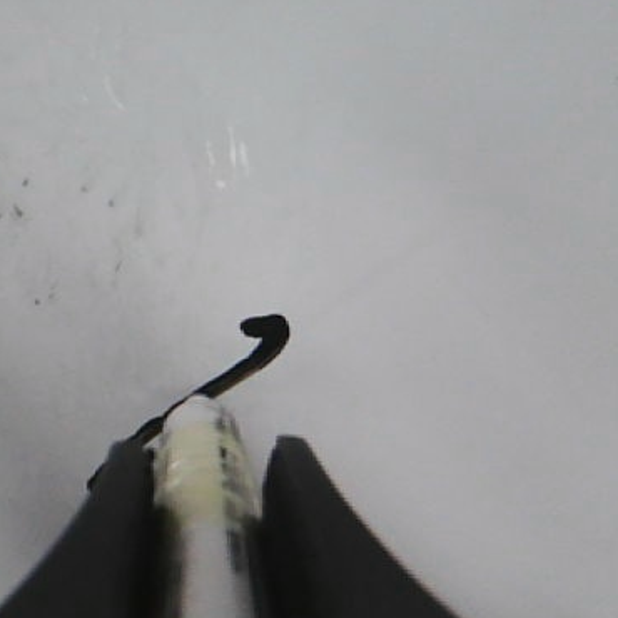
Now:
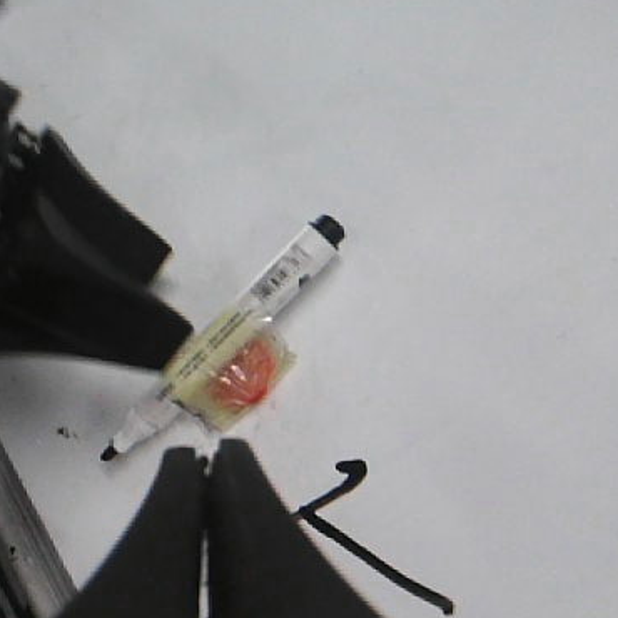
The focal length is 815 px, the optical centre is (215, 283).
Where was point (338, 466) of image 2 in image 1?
[244, 328]
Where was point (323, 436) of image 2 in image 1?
[220, 274]
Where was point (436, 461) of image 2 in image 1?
[401, 309]
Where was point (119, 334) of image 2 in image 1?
moved
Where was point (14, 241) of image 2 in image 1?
moved
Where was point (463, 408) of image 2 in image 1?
[446, 218]
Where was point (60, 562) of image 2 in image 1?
out of view
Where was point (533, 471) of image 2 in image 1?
[566, 322]
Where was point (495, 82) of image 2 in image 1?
out of view
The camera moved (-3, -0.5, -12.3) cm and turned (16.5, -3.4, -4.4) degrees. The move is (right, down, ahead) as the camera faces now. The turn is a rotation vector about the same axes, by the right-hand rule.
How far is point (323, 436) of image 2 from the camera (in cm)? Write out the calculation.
In image 1: (220, 274)
Lens distortion: small
With the camera's turn undone = (220, 274) rotated by (-16.5, 3.4, 4.4) degrees = (261, 517)
Disparity in y = 517 - 436 = 81 px
Pixels from centre = 517 - 283 = 234 px
Depth = (focal length * move down - pixels from centre * move ahead) / disparity = (815 * (-0.5) - 234 * (-12.3)) / 81 = (-407.5 - (-2878.2)) / 81 = 2470.7 / 81 = 30.5 cm
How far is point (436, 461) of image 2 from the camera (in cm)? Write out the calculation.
In image 1: (401, 309)
Lens distortion: small
With the camera's turn undone = (401, 309) rotated by (-16.5, 3.4, 4.4) degrees = (453, 573)
Disparity in y = 573 - 461 = 112 px
Pixels from centre = 573 - 283 = 290 px
Depth = (focal length * move down - pixels from centre * move ahead) / disparity = (815 * (-0.5) - 290 * (-12.3)) / 112 = (-407.5 - (-3567)) / 112 = 3159.5 / 112 = 28.2 cm
